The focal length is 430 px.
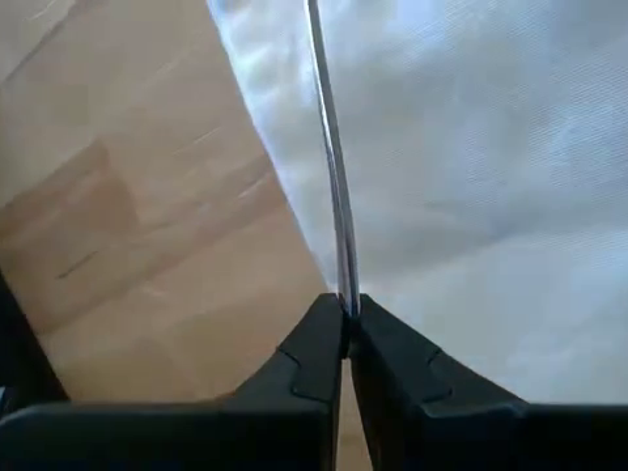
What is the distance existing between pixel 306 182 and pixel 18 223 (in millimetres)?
171

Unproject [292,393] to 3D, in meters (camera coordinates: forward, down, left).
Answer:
(0.058, 0.022, 0.003)

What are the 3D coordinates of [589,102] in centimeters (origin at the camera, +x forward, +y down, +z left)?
(11.5, -3.5, -7.4)

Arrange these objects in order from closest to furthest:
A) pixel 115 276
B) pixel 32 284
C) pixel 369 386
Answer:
pixel 369 386
pixel 115 276
pixel 32 284

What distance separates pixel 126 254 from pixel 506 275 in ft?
0.534

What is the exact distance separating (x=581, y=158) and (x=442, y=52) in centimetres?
4.9

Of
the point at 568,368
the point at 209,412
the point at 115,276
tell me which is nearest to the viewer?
the point at 209,412

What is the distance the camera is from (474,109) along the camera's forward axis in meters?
0.125

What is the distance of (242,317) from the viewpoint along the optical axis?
0.182 m

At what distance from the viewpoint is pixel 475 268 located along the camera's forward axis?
13.4 centimetres

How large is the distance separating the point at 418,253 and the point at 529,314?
38 mm

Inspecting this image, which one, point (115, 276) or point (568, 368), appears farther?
point (115, 276)

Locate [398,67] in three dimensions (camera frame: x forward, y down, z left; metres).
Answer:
(0.127, -0.050, -0.025)

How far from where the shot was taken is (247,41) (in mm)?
146

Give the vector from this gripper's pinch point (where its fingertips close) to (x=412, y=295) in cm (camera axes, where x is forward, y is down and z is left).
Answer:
(3.7, 0.0, -2.7)

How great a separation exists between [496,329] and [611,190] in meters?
0.052

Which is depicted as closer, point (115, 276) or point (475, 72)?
point (475, 72)

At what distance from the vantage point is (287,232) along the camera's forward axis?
162mm

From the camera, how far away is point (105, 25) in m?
0.167

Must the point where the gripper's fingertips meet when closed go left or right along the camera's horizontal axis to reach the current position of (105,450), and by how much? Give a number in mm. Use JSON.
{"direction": "left", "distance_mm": 24}

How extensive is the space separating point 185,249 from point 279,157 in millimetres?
63

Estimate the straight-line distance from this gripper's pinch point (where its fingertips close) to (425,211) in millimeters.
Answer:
49

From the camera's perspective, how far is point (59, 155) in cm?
19.7

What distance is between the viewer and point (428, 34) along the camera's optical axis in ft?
0.400

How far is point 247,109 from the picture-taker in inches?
6.03

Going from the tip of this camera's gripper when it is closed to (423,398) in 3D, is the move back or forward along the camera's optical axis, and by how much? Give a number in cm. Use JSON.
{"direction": "back", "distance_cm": 5.1}
